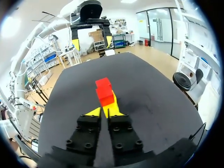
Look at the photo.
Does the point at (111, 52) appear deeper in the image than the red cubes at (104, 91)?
Yes.
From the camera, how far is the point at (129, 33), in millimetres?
3754
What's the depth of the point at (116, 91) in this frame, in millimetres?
305
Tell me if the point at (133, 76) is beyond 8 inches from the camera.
Yes.
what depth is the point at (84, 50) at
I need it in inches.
151.0
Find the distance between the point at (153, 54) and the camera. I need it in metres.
2.515
